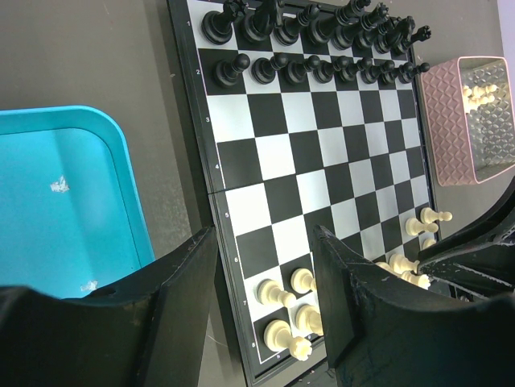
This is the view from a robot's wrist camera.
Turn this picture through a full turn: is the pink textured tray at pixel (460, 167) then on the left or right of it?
right
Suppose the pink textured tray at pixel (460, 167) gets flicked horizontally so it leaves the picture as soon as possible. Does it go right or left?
right
